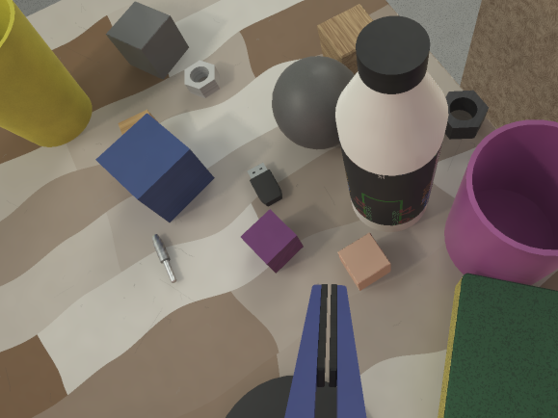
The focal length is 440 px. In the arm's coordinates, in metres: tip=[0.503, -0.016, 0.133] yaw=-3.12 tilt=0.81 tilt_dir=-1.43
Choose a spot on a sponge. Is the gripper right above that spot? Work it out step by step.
Sponge: at (509, 372)
Going straight down, the gripper lands at: (357, 335)
Gap right in the picture ≈ 0.086 m
Gap up in the picture ≈ -0.021 m
Picture right, in the arm's axes = (cos(yaw), sin(yaw)) = (cos(-3.12), sin(-3.12)) = (-1.000, -0.022)
Picture up, in the arm's axes = (-sin(yaw), cos(yaw)) = (0.022, -1.000)
Move = gap right × picture right + gap up × picture up = 0.086 × (-1.000, -0.022) + (-0.021) × (0.022, -1.000) = (-0.086, 0.019) m
New position = tip + move = (0.503, -0.016) + (-0.086, 0.019) = (0.417, 0.003) m
Distance to move = √((-0.086)² + 0.019²) = 0.088 m
Lined up (within 0.02 m)? 0.088 ≥ 0.02, so no
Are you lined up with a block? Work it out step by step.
Block: at (364, 261)
Going straight down, the gripper lands at: (357, 335)
Gap right in the picture ≈ 0.006 m
Gap up in the picture ≈ 0.044 m
Picture right, in the arm's axes = (cos(yaw), sin(yaw)) = (cos(-3.12), sin(-3.12)) = (-1.000, -0.022)
Picture up, in the arm's axes = (-sin(yaw), cos(yaw)) = (0.022, -1.000)
Move = gap right × picture right + gap up × picture up = 0.006 × (-1.000, -0.022) + 0.044 × (0.022, -1.000) = (-0.005, -0.044) m
New position = tip + move = (0.503, -0.016) + (-0.005, -0.044) = (0.498, -0.060) m
Distance to move = √((-0.005)² + (-0.044)²) = 0.044 m
Lined up (within 0.02 m)? 0.044 ≥ 0.02, so no
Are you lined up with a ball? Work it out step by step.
Ball: at (310, 101)
Going straight down, the gripper lands at: (357, 335)
Gap right in the picture ≈ -0.028 m
Gap up in the picture ≈ 0.142 m
Picture right, in the arm's axes = (cos(yaw), sin(yaw)) = (cos(-3.12), sin(-3.12)) = (-1.000, -0.022)
Picture up, in the arm's axes = (-sin(yaw), cos(yaw)) = (0.022, -1.000)
Move = gap right × picture right + gap up × picture up = -0.028 × (-1.000, -0.022) + 0.142 × (0.022, -1.000) = (0.031, -0.141) m
New position = tip + move = (0.503, -0.016) + (0.031, -0.141) = (0.534, -0.157) m
Distance to move = √(0.031² + (-0.141)²) = 0.144 m
Lined up (within 0.02 m)? 0.144 ≥ 0.02, so no
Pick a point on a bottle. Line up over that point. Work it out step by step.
Bottle: at (391, 124)
Going straight down, the gripper lands at: (357, 335)
Gap right in the picture ≈ 0.023 m
Gap up in the picture ≈ 0.081 m
Picture right, in the arm's axes = (cos(yaw), sin(yaw)) = (cos(-3.12), sin(-3.12)) = (-1.000, -0.022)
Picture up, in the arm's axes = (-sin(yaw), cos(yaw)) = (0.022, -1.000)
Move = gap right × picture right + gap up × picture up = 0.023 × (-1.000, -0.022) + 0.081 × (0.022, -1.000) = (-0.021, -0.082) m
New position = tip + move = (0.503, -0.016) + (-0.021, -0.082) = (0.482, -0.098) m
Distance to move = √((-0.021)² + (-0.082)²) = 0.085 m
Already lined up (within 0.02 m)? 0.085 ≥ 0.02, so no
